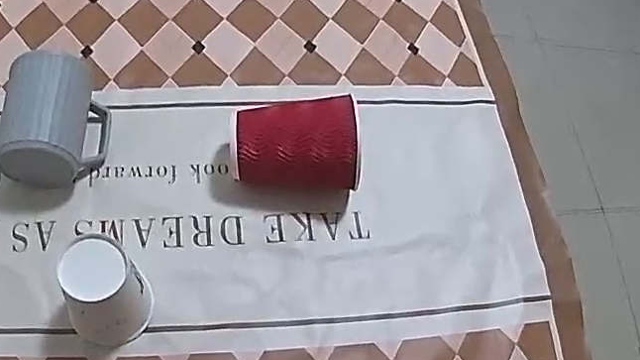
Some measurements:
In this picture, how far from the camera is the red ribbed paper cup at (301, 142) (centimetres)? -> 50.8 cm from the camera.
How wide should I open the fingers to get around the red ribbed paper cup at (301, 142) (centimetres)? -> Just about 7.4 cm.
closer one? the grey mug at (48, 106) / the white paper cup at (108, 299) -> The white paper cup is the nearer one.
